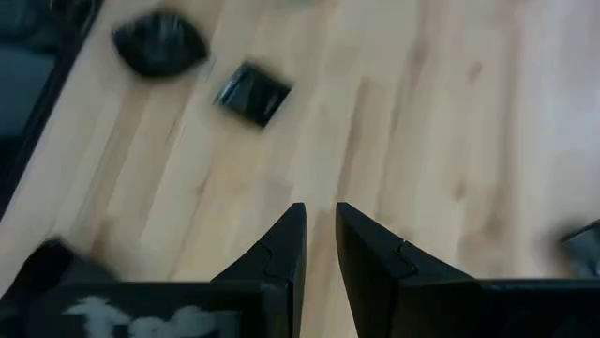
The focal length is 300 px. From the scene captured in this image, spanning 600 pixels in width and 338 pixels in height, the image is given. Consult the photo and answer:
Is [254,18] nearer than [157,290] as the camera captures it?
No

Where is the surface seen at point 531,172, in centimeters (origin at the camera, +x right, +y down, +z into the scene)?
(24.8, 0.6, 32.1)

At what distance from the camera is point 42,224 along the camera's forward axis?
299 millimetres

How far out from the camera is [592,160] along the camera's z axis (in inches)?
12.82

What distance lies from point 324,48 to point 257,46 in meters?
0.078

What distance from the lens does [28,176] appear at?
31.0 cm

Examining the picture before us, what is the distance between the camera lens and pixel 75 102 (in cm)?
32.9

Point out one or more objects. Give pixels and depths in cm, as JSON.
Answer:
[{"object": "black dish", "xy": [592, 238], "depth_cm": 29.7}]

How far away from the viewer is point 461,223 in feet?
1.009

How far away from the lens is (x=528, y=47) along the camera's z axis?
0.357 meters

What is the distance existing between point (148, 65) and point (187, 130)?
0.078 metres

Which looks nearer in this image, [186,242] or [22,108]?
[186,242]

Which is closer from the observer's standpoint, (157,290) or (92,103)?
(157,290)

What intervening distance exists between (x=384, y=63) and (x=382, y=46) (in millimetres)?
22

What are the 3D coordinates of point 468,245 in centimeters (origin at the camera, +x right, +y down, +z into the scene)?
(17.0, 7.9, 30.2)

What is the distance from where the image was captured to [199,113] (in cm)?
33.0

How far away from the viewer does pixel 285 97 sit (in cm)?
32.3
